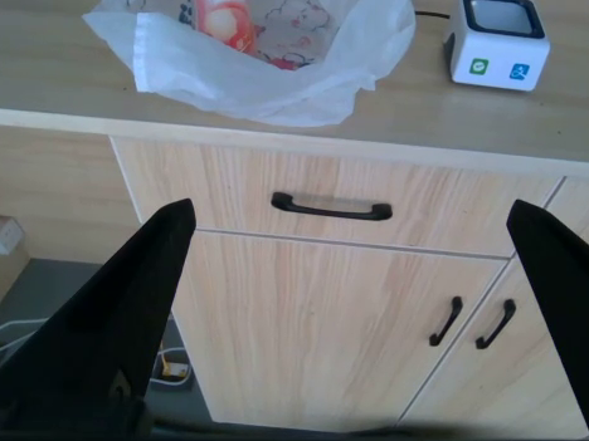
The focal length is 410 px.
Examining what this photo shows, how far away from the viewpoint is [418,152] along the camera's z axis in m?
0.39

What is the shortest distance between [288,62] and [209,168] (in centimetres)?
15.5

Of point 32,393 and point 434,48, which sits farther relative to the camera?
point 434,48

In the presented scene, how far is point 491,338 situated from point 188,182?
48.3 cm

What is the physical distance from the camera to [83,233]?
50.79 inches

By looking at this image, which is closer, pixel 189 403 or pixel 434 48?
pixel 434 48

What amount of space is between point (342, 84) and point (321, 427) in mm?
887

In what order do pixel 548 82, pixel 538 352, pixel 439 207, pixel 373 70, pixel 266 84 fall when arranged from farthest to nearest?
pixel 538 352 → pixel 548 82 → pixel 439 207 → pixel 373 70 → pixel 266 84

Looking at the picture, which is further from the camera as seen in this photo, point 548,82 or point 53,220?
point 53,220

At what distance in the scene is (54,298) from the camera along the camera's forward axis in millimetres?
1362

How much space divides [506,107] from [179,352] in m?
1.08

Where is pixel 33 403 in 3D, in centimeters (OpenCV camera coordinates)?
(-4.0, 2.9, 6.7)

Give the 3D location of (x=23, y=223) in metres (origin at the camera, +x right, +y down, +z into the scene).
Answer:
(-0.799, 0.008, 1.283)

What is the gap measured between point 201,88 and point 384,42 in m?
0.20

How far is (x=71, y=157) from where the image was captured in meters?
1.07

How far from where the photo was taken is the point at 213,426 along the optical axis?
1081 mm

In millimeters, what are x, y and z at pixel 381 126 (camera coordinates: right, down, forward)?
(88, -93, 406)

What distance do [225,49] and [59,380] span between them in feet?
0.89

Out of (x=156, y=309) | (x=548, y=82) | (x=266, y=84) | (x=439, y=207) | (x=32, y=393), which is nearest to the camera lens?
(x=32, y=393)

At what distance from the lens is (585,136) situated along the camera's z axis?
410 mm

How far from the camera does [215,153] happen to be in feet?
1.39

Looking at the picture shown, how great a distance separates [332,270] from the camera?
54.1 cm

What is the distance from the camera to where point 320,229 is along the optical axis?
48.4 centimetres
